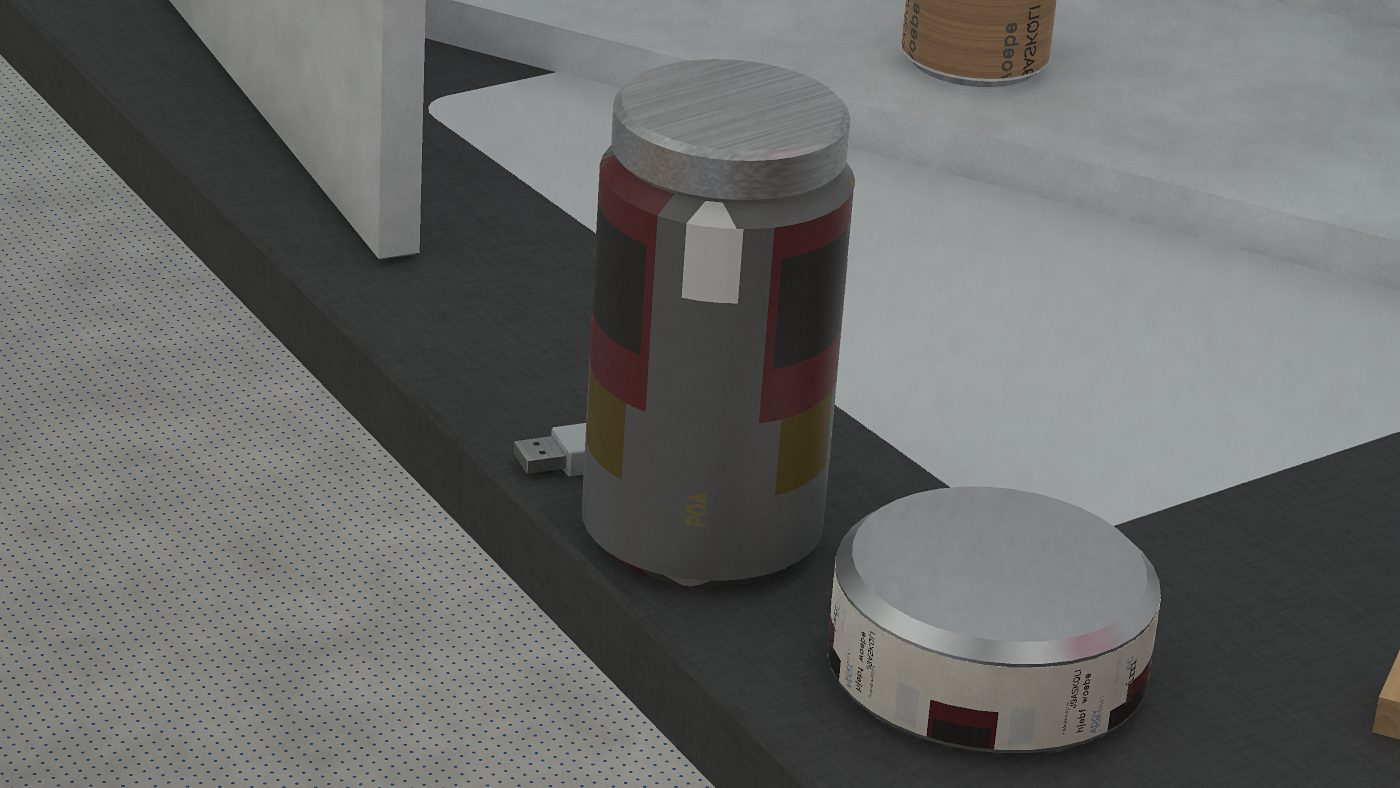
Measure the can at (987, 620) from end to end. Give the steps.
Physical size ≈ 8.3 cm
Edge pixels: (831, 605), (1154, 637)
Size in pixels = √((1154 - 831)² + (637 - 605)²) = 325 px
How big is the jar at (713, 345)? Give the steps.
Physical size ≈ 14.3 cm
Edge pixels: (695, 586), (736, 60)
Size in pixels = √((736 - 695)² + (586 - 60)²) = 528 px
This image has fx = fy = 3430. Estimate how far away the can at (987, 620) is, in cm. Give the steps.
Distance = focal length × physical size / size in pixels = 3430 × 8.3 / 325 = 87.6 cm
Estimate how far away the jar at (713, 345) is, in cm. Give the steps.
Distance = focal length × physical size / size in pixels = 3430 × 14.3 / 528 = 92.9 cm
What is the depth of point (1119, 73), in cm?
122.7
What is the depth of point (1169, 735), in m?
0.888
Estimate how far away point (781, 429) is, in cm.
91.3
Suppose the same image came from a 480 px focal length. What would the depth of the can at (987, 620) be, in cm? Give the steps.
Distance = focal length × physical size / size in pixels = 480 × 8.3 / 325 = 12.3 cm
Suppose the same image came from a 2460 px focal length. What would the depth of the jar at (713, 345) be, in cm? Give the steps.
Distance = focal length × physical size / size in pixels = 2460 × 14.3 / 528 = 66.6 cm
